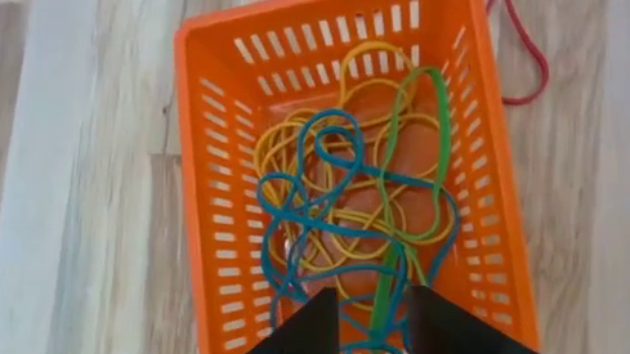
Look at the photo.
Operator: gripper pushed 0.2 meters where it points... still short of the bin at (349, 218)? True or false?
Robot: false
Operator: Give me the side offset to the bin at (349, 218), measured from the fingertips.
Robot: left by 0.005 meters
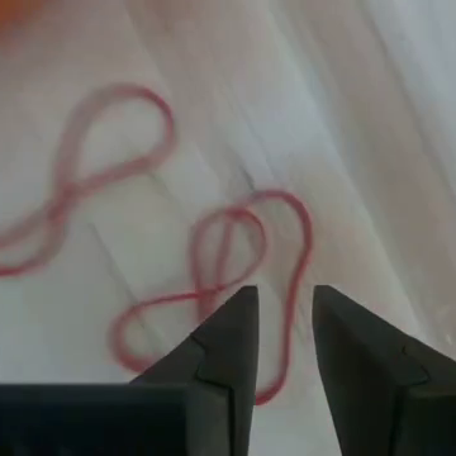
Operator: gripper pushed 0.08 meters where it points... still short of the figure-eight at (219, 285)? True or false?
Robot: false
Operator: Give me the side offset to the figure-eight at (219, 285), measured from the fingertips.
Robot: left by 0.021 meters
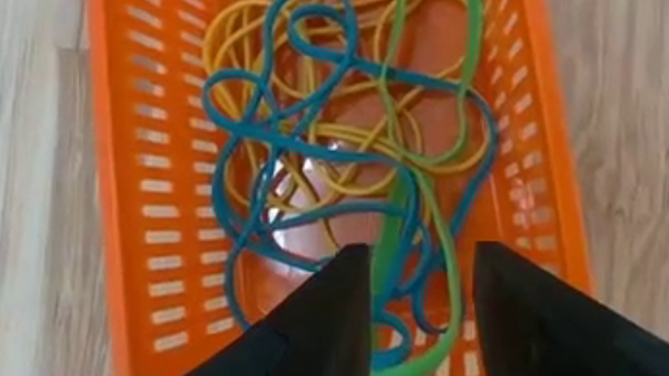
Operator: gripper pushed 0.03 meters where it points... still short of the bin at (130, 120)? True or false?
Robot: true
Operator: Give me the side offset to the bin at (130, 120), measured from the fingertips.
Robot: left by 0.074 meters
